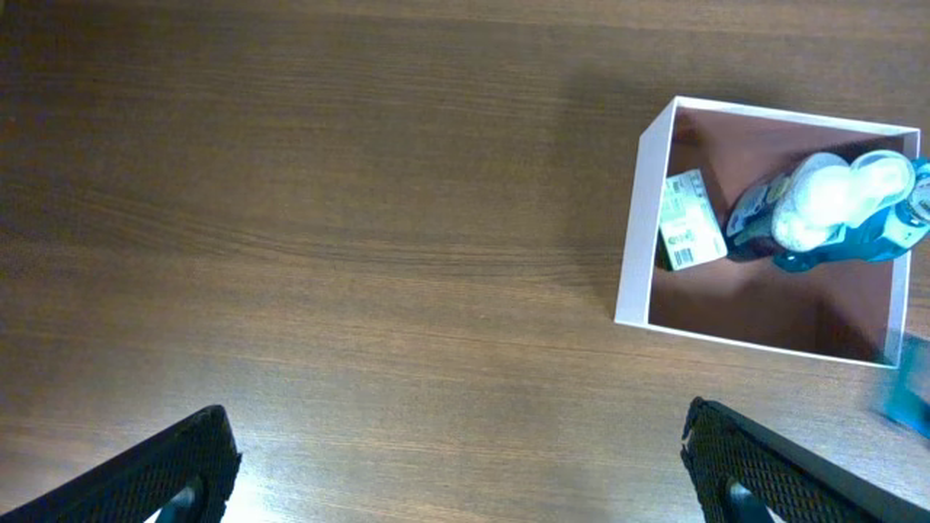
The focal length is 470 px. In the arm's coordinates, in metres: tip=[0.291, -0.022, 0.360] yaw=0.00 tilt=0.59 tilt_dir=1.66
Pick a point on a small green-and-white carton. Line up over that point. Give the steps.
Small green-and-white carton: at (693, 223)
Going straight down, the gripper lands at: (486, 345)
Error right in the image ≈ 0.191 m
Error up in the image ≈ 0.115 m
Image right, in the arm's axes = (cos(yaw), sin(yaw)) = (cos(0.00), sin(0.00)) = (1.000, 0.000)
Image up, in the arm's axes = (-sin(yaw), cos(yaw)) = (0.000, 1.000)
Move = error right × image right + error up × image up = 0.191 × (1.000, 0.000) + 0.115 × (0.000, 1.000) = (0.191, 0.115) m
Goal = tip + move = (0.291, -0.022) + (0.191, 0.115) = (0.482, 0.093) m
Distance to move = √(0.191² + 0.115²) = 0.223 m
Lined up before the move (within 0.02 m)? 0.223 ≥ 0.02, so no
